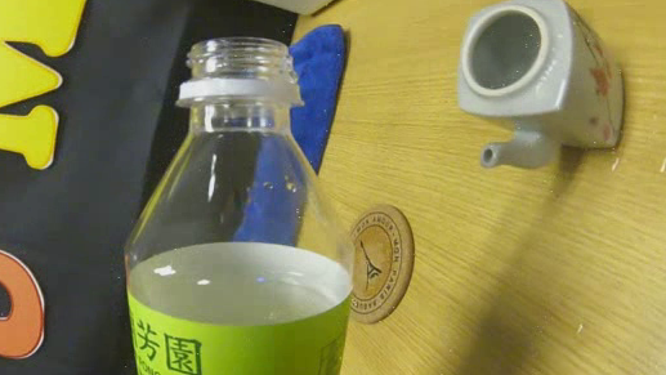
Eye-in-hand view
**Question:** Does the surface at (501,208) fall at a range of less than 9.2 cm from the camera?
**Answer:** No.

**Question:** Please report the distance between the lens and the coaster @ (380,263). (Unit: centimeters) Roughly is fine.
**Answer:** That's 30 cm.

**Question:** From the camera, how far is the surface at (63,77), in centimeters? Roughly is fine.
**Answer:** The camera is 49 cm from the surface at (63,77).

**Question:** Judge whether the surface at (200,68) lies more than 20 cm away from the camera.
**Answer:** No.

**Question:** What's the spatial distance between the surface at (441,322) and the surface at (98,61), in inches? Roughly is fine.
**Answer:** Best guess: 22 in.

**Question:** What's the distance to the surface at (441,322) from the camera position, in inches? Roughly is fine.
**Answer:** I'd say 9 in.

